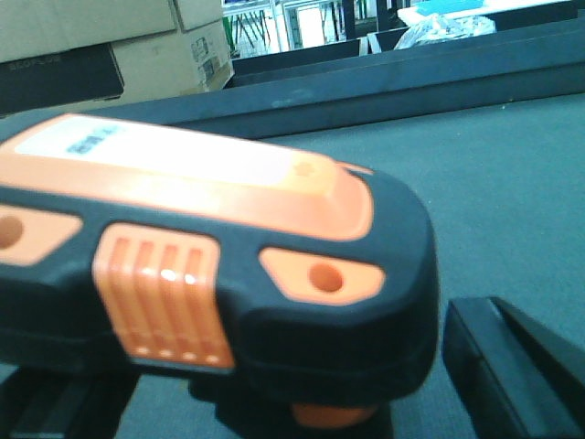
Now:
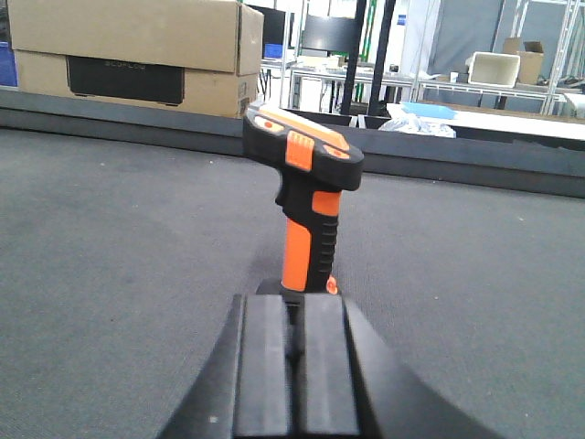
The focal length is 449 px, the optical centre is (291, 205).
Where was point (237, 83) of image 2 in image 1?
[187, 43]
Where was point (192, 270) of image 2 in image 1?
out of view
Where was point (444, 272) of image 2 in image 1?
out of view
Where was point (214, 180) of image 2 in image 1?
hidden
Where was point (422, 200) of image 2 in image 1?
[500, 148]
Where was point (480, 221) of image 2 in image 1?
out of view
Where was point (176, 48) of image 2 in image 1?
[89, 18]
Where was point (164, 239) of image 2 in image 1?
hidden
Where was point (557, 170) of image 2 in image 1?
out of view
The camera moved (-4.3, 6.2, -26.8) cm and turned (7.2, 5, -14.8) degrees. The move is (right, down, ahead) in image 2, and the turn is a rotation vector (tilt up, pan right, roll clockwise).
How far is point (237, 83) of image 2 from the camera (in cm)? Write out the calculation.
Match in image 1: (187, 43)
Lens distortion: small
Without the rotation = (187, 43) rotated by (-7.2, -5, 14.8) degrees = (188, 76)
Parallax in x = 188 - 237 = -49 px
Pixels from centre = 188 - 291 = -103 px
Depth = (focal length * move right - pixels from centre * move ahead) / parallax = (449 * (-4.3) - (-103) * (-26.8)) / (-49) = (-1930.7 - 2760.4) / (-49) = -4691.1 / (-49) = 95.7 cm
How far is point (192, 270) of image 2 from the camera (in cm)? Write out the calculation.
Match in image 1: out of view, so can't triangulate
Depth ~ 48.6 cm
